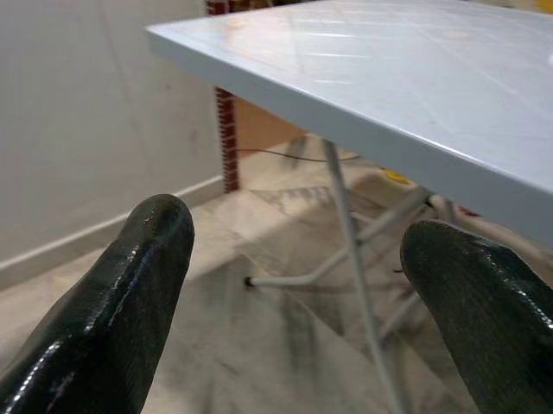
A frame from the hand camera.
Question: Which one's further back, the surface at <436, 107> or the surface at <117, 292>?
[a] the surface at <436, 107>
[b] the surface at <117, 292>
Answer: [a]

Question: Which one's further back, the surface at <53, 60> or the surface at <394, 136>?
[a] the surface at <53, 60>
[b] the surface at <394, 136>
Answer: [a]

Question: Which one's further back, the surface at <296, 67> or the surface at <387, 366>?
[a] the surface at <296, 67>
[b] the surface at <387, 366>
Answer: [b]

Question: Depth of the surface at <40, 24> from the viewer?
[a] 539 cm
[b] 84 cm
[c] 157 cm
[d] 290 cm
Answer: [b]

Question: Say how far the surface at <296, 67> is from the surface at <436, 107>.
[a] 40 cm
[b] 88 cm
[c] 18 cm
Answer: [c]

